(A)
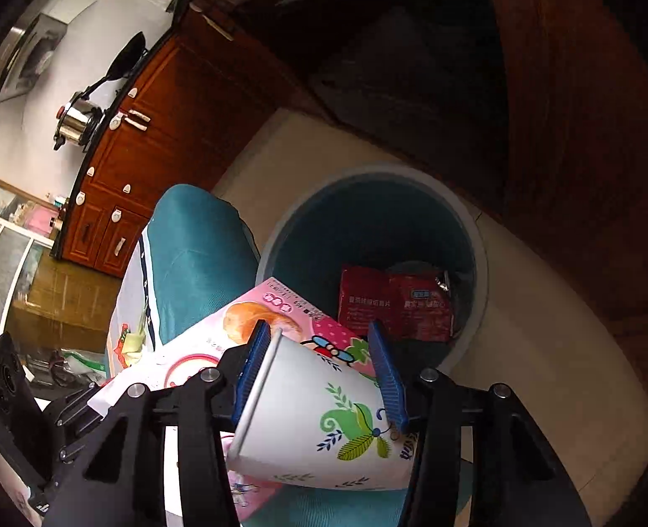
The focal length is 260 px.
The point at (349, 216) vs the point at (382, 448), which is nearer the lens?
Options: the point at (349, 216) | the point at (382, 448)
the point at (382, 448)
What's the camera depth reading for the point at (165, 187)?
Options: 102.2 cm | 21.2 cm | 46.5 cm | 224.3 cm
102.2 cm
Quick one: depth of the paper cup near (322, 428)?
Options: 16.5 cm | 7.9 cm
7.9 cm
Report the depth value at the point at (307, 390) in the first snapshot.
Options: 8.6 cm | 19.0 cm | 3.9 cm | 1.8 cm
8.6 cm
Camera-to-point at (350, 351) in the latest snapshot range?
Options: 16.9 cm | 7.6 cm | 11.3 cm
16.9 cm
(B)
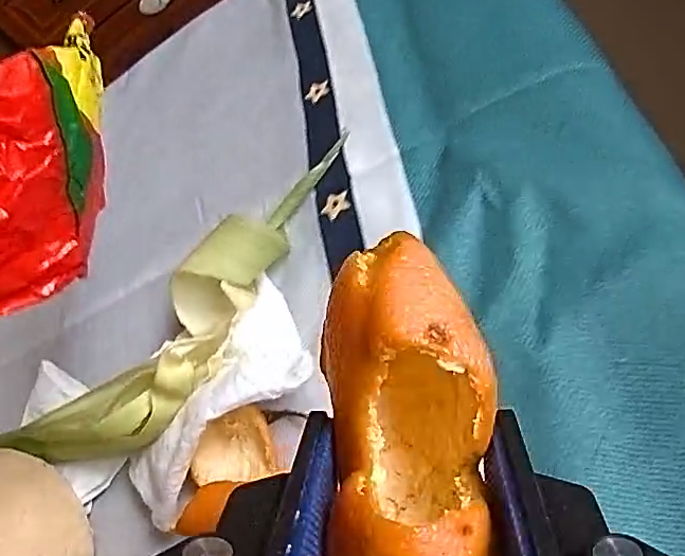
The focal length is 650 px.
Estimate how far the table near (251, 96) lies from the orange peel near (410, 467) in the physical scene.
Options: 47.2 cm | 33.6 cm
33.6 cm
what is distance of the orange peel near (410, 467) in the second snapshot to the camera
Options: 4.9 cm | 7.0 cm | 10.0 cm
10.0 cm
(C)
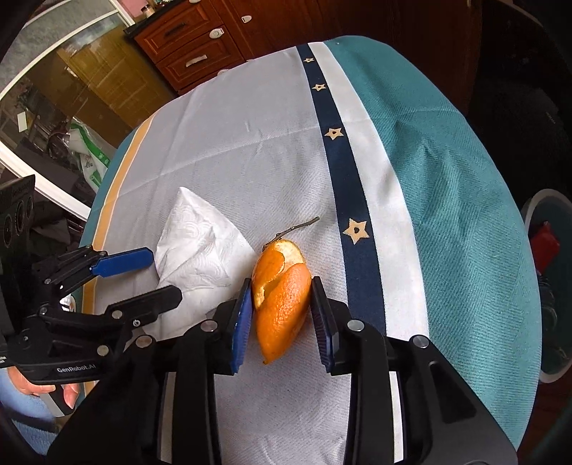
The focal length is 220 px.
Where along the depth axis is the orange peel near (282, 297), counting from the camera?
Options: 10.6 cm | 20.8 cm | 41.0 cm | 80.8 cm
10.6 cm
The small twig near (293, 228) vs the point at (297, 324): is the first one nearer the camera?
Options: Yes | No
No
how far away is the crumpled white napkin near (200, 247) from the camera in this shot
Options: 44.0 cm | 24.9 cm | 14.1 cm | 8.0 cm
14.1 cm
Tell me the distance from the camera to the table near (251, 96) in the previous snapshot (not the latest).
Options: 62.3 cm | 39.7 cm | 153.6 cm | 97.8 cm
39.7 cm
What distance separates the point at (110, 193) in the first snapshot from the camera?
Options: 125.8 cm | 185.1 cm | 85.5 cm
85.5 cm
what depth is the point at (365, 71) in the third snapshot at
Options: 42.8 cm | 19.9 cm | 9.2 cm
19.9 cm
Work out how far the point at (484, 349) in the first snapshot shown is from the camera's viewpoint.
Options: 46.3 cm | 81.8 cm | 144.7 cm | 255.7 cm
46.3 cm
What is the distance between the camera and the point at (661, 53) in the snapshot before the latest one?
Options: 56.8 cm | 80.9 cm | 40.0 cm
80.9 cm
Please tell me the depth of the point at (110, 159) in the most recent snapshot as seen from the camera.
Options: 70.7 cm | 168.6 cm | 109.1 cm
70.7 cm
